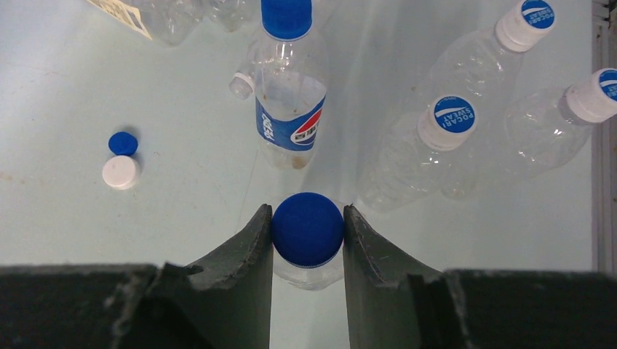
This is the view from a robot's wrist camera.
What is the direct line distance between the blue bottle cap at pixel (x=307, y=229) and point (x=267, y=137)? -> 21.1 cm
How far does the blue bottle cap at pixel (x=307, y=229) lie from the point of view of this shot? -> 12.4 cm
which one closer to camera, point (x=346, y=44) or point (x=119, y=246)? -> Point (x=119, y=246)
